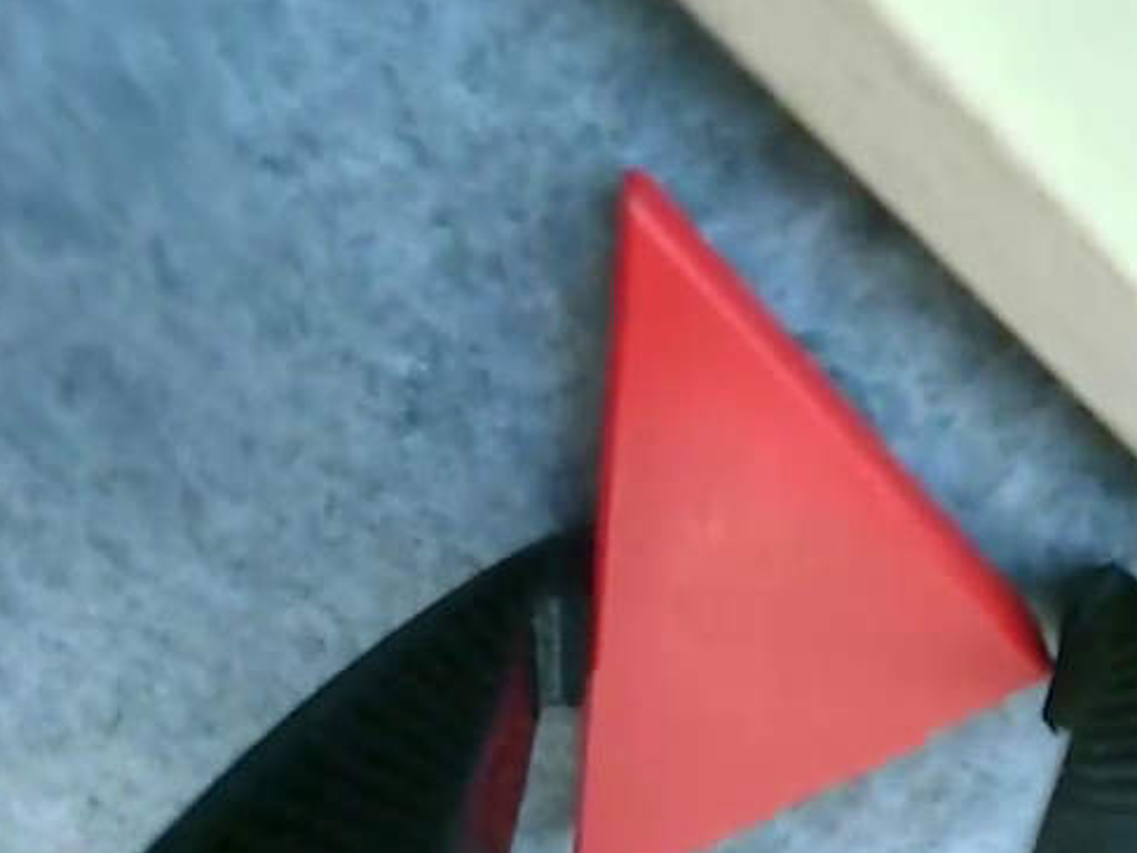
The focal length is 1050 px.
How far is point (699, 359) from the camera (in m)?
0.092
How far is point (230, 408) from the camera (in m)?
0.106
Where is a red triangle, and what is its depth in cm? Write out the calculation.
Position in the image: (798, 617)
Endpoints: (600, 537), (983, 564)
Span in the image = sqrt((983 - 600)**2 + (564 - 537)**2) = 384 px
Real span ~ 3.8 cm
Depth = focal length * real span / span in the image = 1050 * 3.8 / 384 = 10.4 cm
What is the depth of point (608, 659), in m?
0.109
